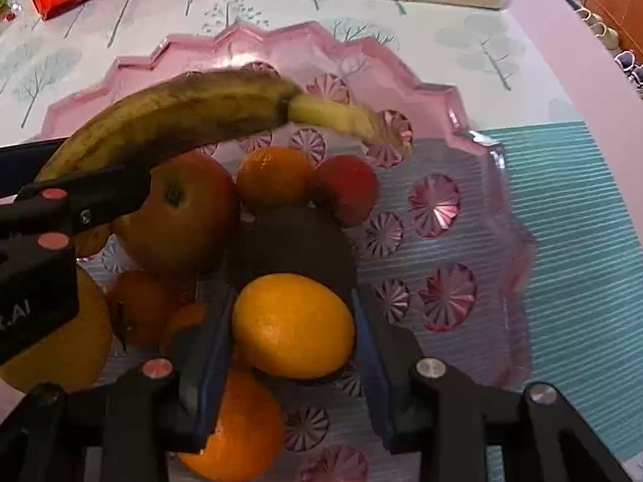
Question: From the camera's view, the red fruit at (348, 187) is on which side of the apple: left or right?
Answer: right

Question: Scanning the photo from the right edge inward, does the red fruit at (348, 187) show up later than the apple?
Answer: no

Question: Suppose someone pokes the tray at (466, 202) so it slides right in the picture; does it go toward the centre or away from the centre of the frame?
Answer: away from the centre

